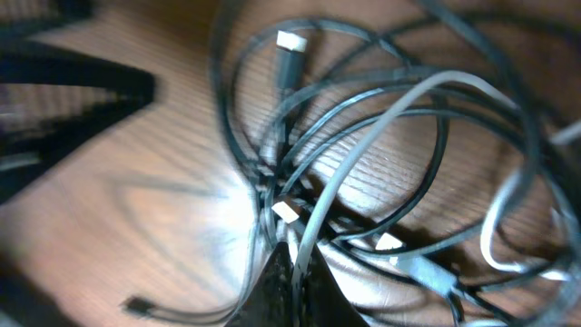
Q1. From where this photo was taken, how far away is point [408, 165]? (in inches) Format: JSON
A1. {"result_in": 6.0}

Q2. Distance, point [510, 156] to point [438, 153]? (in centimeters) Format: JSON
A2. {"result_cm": 3.1}

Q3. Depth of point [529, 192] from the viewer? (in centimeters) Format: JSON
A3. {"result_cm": 13.5}

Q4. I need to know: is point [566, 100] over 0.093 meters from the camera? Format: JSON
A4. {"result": true}

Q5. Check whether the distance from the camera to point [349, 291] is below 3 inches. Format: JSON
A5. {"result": false}

